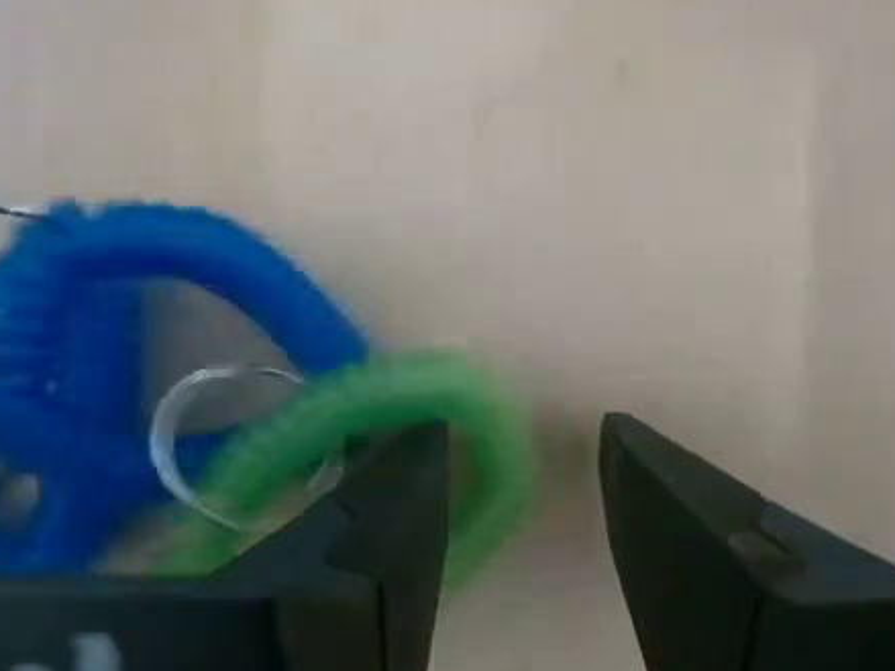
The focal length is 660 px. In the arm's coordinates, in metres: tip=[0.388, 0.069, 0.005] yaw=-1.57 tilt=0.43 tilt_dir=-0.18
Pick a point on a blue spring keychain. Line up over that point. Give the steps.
Blue spring keychain: at (21, 347)
Going straight down, the gripper lands at: (530, 459)
Offset right in the image ≈ -0.077 m
Offset up in the image ≈ 0.018 m
Image right, in the arm's axes = (cos(yaw), sin(yaw)) = (cos(-1.57), sin(-1.57)) = (0.001, -1.000)
Image up, in the arm's axes = (-sin(yaw), cos(yaw)) = (1.000, 0.001)
Move = offset right · image right + offset up · image up = -0.077 · (0.001, -1.000) + 0.018 · (1.000, 0.001) = (0.018, 0.077) m
Target = tip + move = (0.388, 0.069) + (0.018, 0.077) = (0.406, 0.146) m
Distance to move = √(0.018² + 0.077²) = 0.079 m
Lined up before the move (within 0.02 m)? 0.079 ≥ 0.02, so no
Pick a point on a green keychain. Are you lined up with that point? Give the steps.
Green keychain: at (396, 392)
Going straight down, the gripper lands at: (530, 459)
Offset right in the image ≈ -0.022 m
Offset up in the image ≈ 0.011 m
Image right, in the arm's axes = (cos(yaw), sin(yaw)) = (cos(-1.57), sin(-1.57)) = (0.001, -1.000)
Image up, in the arm's axes = (-sin(yaw), cos(yaw)) = (1.000, 0.001)
Move = offset right · image right + offset up · image up = -0.022 · (0.001, -1.000) + 0.011 · (1.000, 0.001) = (0.011, 0.022) m
Target = tip + move = (0.388, 0.069) + (0.011, 0.022) = (0.399, 0.091) m
Distance to move = √(0.011² + 0.022²) = 0.025 m
Lined up (within 0.02 m)? 0.025 ≥ 0.02, so no
